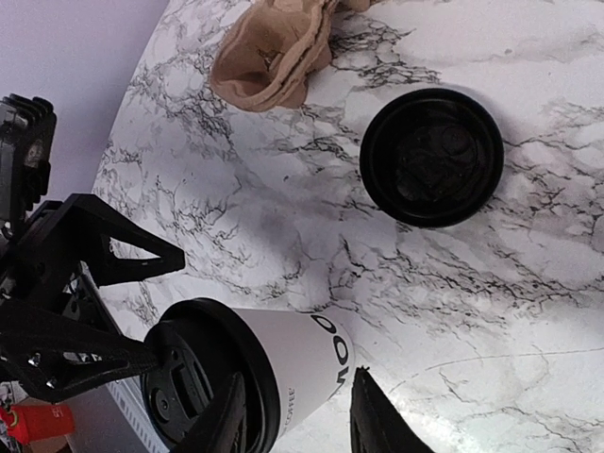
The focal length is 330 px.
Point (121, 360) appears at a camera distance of 133 mm.
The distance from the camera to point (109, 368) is 131 mm.
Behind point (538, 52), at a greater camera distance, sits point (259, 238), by 116 mm.
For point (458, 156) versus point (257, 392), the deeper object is point (458, 156).
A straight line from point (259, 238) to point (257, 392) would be 168 mm long.
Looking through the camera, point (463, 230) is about 181 mm away.
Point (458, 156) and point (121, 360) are 224 mm apart.
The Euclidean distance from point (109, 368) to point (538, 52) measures 320 mm.
